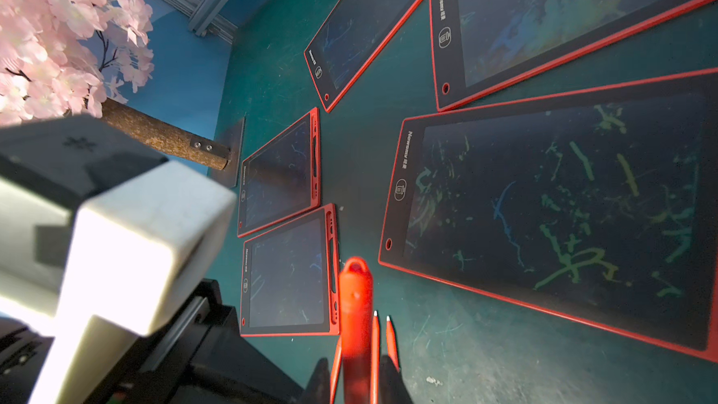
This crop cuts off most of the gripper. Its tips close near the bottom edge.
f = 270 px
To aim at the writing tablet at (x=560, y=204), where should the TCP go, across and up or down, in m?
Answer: right: 0.144, up: 0.013
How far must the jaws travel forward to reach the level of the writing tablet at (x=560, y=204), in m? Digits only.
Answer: 0.111
